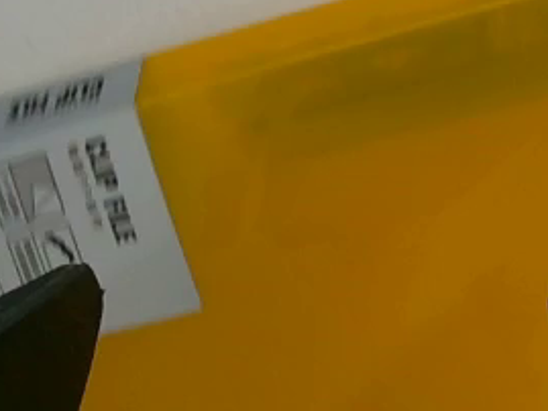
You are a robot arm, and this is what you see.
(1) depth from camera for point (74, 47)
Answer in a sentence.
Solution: It's 0.23 meters away.
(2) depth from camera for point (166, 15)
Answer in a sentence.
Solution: It's 0.23 meters away.
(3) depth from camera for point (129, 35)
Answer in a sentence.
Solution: It's 0.23 meters away.
